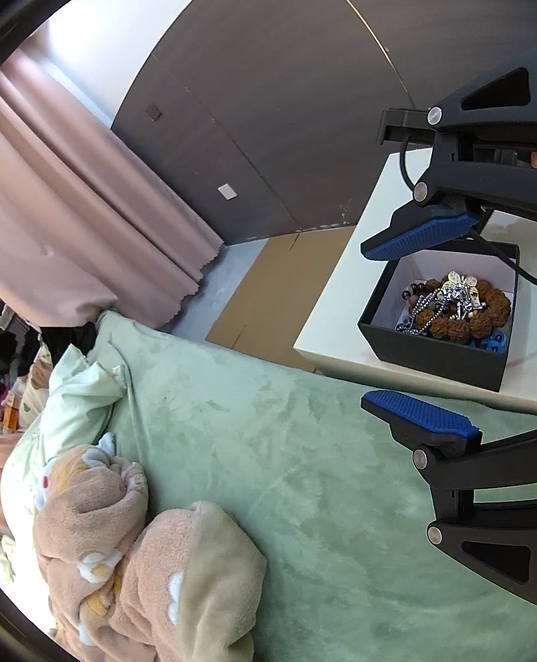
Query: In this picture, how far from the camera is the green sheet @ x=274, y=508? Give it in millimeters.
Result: Approx. 214 millimeters.
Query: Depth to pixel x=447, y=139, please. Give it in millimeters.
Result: Approx. 56 millimeters.
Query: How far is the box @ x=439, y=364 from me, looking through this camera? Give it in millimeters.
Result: Approx. 171 millimeters.
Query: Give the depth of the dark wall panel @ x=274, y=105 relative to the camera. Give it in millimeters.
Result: Approx. 727 millimeters.
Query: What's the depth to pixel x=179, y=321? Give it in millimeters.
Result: Approx. 1620 millimeters.
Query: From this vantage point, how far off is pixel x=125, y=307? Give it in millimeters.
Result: Approx. 1361 millimeters.
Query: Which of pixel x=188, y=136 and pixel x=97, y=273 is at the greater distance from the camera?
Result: Pixel x=97, y=273.
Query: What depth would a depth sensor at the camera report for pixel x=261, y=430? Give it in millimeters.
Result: Approx. 276 millimeters.
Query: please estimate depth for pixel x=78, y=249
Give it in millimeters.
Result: Approx. 1126 millimeters.
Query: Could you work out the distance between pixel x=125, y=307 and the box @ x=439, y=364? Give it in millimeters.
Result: Approx. 1503 millimeters.
